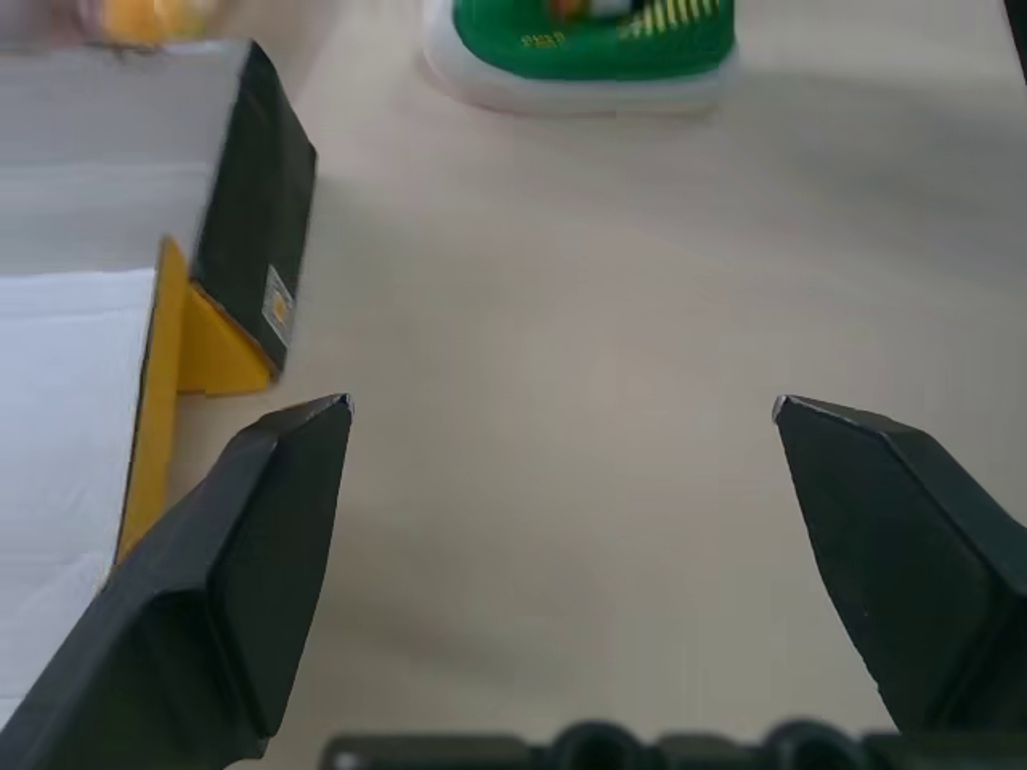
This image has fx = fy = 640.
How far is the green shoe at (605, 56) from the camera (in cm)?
32.5
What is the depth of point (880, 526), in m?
0.077
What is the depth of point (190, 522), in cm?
6.5
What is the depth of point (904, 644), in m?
0.072
